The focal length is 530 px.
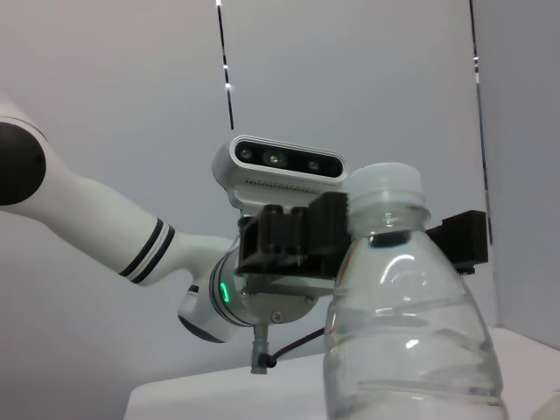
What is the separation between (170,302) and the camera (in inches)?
32.17

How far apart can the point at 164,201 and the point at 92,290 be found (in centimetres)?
16.9

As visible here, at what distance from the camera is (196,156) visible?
816 mm

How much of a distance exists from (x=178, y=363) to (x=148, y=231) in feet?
1.359

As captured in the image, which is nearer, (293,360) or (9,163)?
(9,163)

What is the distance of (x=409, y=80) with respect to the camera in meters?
0.854

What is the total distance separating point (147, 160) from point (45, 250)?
196 millimetres

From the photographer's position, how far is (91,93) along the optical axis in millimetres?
786

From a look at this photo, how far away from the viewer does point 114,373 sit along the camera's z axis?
0.803 meters

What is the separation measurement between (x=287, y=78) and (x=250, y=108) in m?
0.075

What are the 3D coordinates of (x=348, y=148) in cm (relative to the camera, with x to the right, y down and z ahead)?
(10.0, -10.0, 84.7)

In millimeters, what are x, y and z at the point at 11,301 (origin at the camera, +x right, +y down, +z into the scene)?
(-397, 131, 774)

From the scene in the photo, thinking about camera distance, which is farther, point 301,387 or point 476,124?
point 476,124

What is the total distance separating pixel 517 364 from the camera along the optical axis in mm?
724

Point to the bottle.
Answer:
(410,341)

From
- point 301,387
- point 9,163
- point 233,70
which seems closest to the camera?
point 9,163

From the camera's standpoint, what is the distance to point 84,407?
79.5 centimetres

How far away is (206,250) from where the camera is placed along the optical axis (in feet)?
1.617
